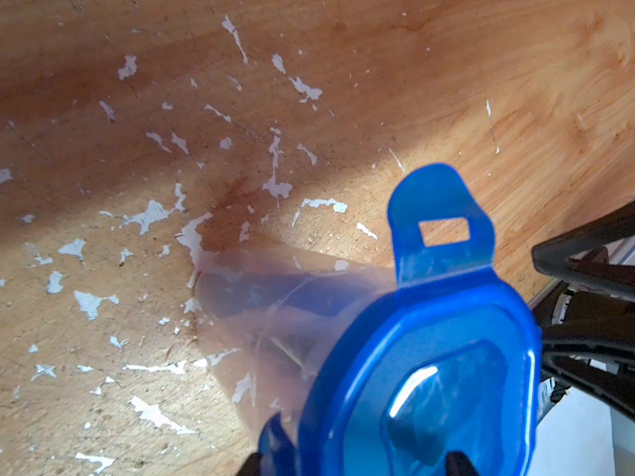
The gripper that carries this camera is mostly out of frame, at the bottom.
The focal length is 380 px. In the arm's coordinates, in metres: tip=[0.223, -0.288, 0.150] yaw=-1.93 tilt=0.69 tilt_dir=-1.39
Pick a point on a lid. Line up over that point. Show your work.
Lid: pixel (429, 371)
Spot straight below the gripper: (359, 471)
Offset right in the picture ≈ 0.016 m
Offset up in the picture ≈ 0.023 m
Picture right, in the arm's axes = (cos(yaw), sin(yaw)) = (cos(-1.93), sin(-1.93)) = (-0.352, -0.936)
Picture up, in the arm's axes = (-sin(yaw), cos(yaw)) = (0.936, -0.352)
Move = offset right × picture right + offset up × picture up = 0.016 × (-0.352, -0.936) + 0.023 × (0.936, -0.352) = (0.016, -0.023) m
Target = tip + move = (0.223, -0.288) + (0.016, -0.023) = (0.239, -0.311) m
Length of the move = √(0.016² + (-0.023)²) = 0.028 m
Already lined up (within 0.02 m)? 0.028 ≥ 0.02, so no
